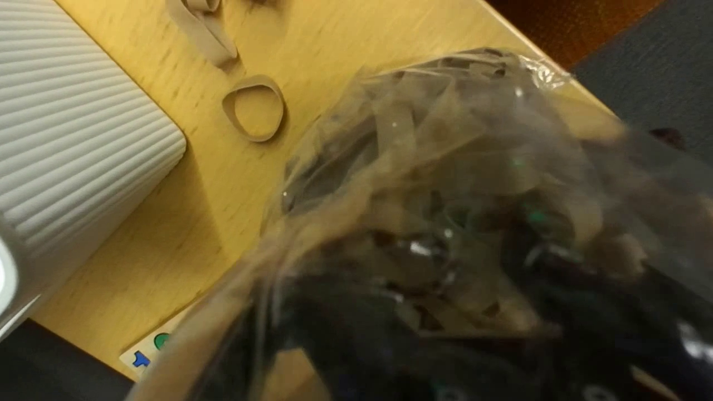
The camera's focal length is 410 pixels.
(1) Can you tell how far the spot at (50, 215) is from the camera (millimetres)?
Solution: Roughly 177 millimetres
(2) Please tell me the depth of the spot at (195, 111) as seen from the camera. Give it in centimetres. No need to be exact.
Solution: Roughly 29 centimetres
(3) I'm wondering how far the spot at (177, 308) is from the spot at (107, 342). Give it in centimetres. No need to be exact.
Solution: Roughly 9 centimetres
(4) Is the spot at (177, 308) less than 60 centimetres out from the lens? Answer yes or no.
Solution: Yes
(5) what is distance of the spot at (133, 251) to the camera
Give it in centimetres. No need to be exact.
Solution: Roughly 35 centimetres
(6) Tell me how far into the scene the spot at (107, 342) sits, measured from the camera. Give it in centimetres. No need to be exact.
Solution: Roughly 40 centimetres
